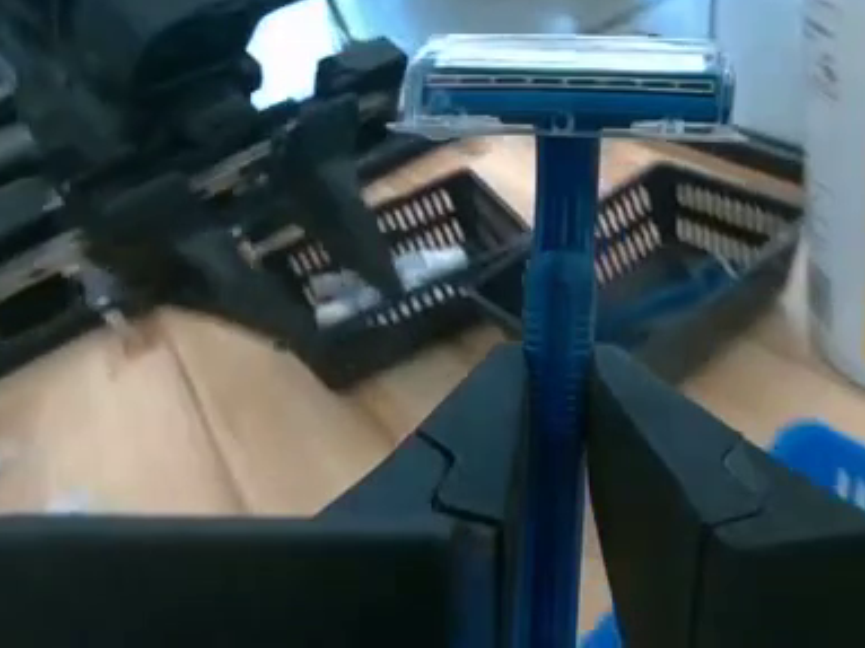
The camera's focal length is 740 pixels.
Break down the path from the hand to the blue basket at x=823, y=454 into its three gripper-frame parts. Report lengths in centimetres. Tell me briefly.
To get to the blue basket at x=823, y=454: 10.6 centimeters right, 10.6 centimeters down and 12.2 centimeters forward.
